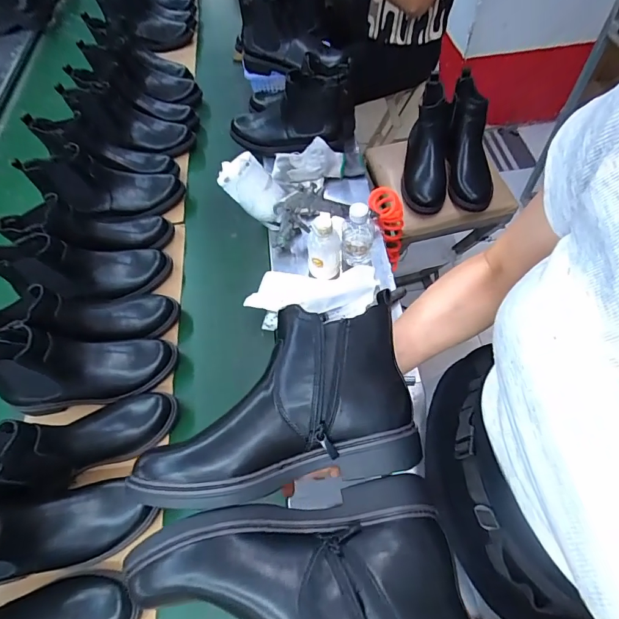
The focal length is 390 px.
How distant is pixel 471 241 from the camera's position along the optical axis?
1.144 metres

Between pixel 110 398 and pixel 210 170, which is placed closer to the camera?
pixel 110 398

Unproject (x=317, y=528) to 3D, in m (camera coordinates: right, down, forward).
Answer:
(0.007, 0.185, 0.336)

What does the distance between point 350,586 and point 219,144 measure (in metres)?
1.086

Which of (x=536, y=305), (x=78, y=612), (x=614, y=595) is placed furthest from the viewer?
(x=78, y=612)

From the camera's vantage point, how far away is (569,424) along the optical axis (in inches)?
8.60

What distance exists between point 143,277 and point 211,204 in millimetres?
259

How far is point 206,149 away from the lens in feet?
3.537

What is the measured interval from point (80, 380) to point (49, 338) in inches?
3.41

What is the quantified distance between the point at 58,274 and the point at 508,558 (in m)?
0.783

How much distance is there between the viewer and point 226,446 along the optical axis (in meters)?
0.352

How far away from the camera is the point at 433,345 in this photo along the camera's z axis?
43.2 centimetres

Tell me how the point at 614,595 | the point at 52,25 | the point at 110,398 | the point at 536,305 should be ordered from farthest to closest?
the point at 52,25 → the point at 110,398 → the point at 536,305 → the point at 614,595

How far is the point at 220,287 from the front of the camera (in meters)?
0.843

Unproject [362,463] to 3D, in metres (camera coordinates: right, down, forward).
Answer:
(0.048, 0.138, 0.355)

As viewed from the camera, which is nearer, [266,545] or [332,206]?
[266,545]

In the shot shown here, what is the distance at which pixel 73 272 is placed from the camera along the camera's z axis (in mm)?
740

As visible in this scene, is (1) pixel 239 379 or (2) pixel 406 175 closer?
(1) pixel 239 379

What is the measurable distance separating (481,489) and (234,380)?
49.3cm

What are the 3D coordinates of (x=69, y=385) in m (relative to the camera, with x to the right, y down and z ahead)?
(-0.383, 0.121, 0.649)

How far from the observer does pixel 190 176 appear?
1004 millimetres

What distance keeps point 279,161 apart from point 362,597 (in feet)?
2.733

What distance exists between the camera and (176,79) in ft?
3.751
